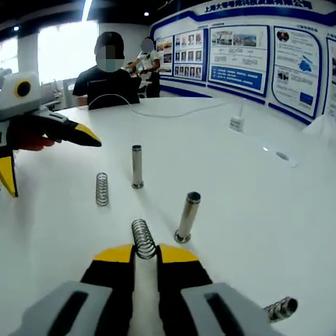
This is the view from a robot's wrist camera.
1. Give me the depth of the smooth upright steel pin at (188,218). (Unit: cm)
Around 13.2 cm.
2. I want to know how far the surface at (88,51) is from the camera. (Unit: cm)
The depth is 321.8 cm.
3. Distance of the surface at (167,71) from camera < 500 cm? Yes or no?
Yes
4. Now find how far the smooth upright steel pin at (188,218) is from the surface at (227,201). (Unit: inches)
Approximately 3.9 in.
